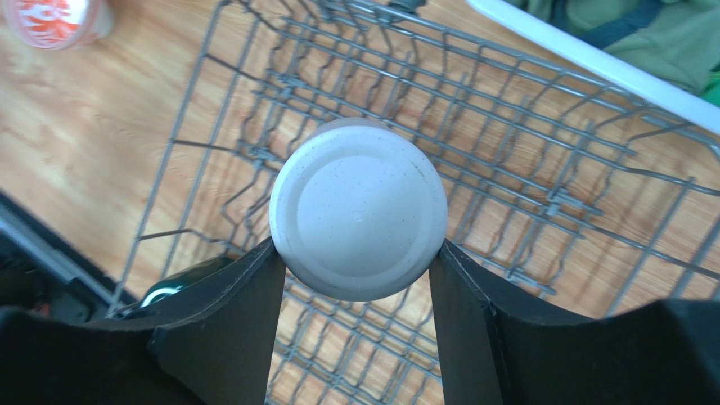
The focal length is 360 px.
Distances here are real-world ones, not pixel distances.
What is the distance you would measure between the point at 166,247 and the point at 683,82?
526 mm

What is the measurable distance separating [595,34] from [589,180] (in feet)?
0.42

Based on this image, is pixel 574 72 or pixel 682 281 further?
pixel 682 281

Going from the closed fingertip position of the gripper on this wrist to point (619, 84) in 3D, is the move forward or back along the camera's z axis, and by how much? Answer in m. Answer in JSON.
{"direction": "forward", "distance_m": 0.083}

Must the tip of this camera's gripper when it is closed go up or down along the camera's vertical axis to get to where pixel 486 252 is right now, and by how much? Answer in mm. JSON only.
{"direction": "down", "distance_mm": 33}

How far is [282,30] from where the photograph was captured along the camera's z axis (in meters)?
0.39

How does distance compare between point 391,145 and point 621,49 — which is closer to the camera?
point 391,145

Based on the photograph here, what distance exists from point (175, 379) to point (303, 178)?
6.8cm

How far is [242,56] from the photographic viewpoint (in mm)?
410

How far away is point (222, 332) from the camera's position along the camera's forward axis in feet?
0.25

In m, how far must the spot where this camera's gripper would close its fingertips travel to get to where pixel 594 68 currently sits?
0.20

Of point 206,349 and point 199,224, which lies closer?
point 206,349

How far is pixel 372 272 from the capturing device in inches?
4.73

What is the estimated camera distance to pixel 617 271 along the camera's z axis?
332 millimetres

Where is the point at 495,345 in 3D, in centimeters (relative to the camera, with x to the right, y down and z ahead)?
(2.6, 2.7, 6.7)

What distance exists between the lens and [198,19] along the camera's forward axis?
42.0cm

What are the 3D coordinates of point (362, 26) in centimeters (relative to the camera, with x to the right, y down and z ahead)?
(0.7, -17.8, 36.8)

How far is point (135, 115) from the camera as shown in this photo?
17.65 inches

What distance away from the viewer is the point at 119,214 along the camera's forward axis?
0.46m

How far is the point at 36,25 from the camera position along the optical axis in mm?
426

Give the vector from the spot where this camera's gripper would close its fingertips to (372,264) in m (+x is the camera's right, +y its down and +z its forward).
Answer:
(0.006, 0.004, -0.030)

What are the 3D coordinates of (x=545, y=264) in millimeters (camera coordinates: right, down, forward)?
(182, 61, 345)

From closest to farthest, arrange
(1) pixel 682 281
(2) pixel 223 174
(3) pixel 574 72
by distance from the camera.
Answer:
(3) pixel 574 72 → (1) pixel 682 281 → (2) pixel 223 174

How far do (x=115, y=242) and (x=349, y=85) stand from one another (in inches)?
14.24

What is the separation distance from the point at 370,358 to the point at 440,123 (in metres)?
0.26

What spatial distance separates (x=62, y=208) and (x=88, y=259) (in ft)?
0.26

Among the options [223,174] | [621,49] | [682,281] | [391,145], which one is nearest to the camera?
[391,145]
